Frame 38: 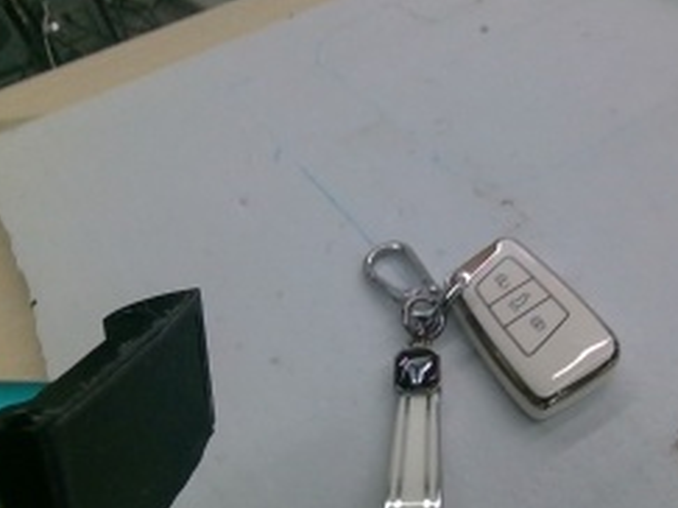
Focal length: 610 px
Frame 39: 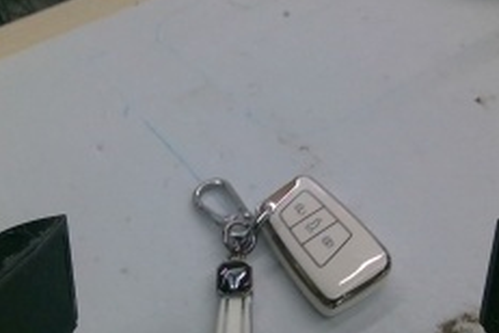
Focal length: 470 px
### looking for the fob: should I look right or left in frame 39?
right

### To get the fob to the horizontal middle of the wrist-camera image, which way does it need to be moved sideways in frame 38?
left

